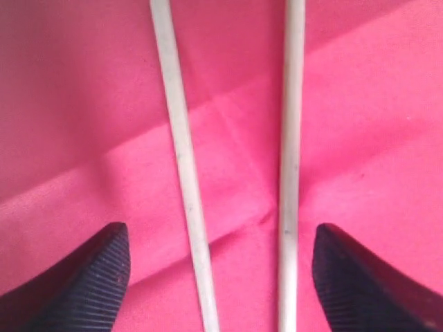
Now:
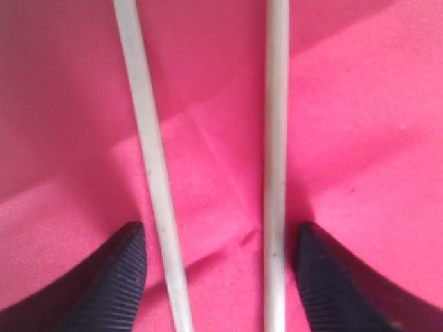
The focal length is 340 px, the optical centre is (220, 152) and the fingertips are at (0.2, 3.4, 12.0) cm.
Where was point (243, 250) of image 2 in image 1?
[261, 229]
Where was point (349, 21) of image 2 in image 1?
[361, 20]
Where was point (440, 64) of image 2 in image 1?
out of view
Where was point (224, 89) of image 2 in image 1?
[246, 81]
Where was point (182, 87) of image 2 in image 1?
[209, 79]
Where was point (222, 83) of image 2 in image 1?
[245, 76]
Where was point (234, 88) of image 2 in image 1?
[256, 81]
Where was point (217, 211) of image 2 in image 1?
[237, 193]
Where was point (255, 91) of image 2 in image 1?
[273, 84]
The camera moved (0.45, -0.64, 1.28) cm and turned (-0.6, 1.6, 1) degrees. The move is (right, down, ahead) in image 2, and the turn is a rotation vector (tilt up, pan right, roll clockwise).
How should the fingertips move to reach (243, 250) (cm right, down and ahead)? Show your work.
Match in image 1: (261, 229)
Lens distortion: small
Corrected for the turn = (261, 229) rotated by (0.6, -1.6, -1) degrees = (253, 224)
Shift in y = 224 − 250 = -26 px
Pixels from centre = 224 − 152 = 72 px
Depth = (focal length × move down − pixels from centre × move ahead) / shift = (340 × (-0.64) − 72 × 1.28) / (-26) = (-217.6 − 92.16) / (-26) = -309.76 / (-26) = 11.9 cm
Right of the camera = (x − centre x) × depth / focal length = (243 − 220) × 11.9 / 340 = 0.8 cm
Down from the camera = (y − centre y) × depth / focal length = (250 − 152) × 11.9 / 340 = 3.4 cm
Offset = (right, down, depth) − fingertips = (0.8, 3.4, 11.9) − (0.2, 3.4, 12.0) = (0.6, 0.0, -0.1) cm
Between the fingers? yes
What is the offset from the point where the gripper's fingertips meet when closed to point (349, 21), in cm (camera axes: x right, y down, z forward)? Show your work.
Match in image 1: (361, 20)
Lens distortion: small
Corrected for the turn = (361, 20) rotated by (0.6, -1.6, -1) degrees = (348, 15)
Shift in y = 15 − 21 = -6 px, too small to triangulate
Depth by eye ≈ 11.0 cm
Right of the camera = (x − centre x) × depth / focal length = (349 − 220) × 11.0 / 340 = 4.2 cm
Down from the camera = (y − centre y) × depth / focal length = (21 − 152) × 11.0 / 340 = -4.2 cm
Offset = (right, down, depth) − fingertips = (4.2, -4.2, 11.0) − (0.2, 3.4, 12.0) = (4.0, -7.6, -1.0) cm
Between the fingers? no
